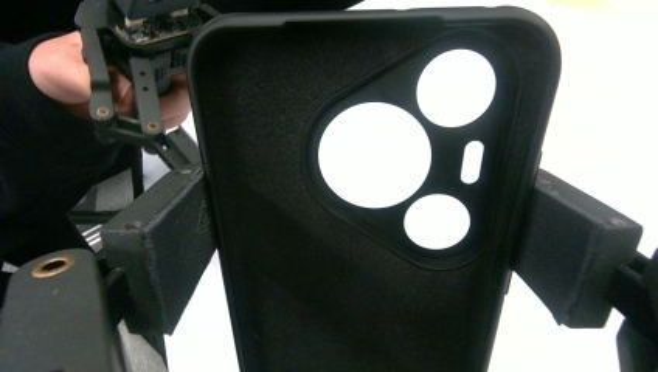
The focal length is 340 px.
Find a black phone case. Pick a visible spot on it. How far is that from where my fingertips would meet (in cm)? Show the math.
Where the fingertips would meet: pixel (355, 205), depth ≈ 11.2 cm
Black phone case: pixel (353, 301), depth ≈ 9.6 cm
Ahead = object depth - fingertip depth = 9.6 - 11.2 = -1.6 cm
Right of the fingertips ≈ -0.2 cm
Down from the fingertips ≈ 2.6 cm
Total distance = √(ahead² + right² + down²) = √((-1.6)² + (-0.2)² + 2.6²) = 3.1 cm
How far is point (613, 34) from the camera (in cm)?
33.0
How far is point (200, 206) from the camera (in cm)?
8.4
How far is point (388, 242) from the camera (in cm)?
8.9
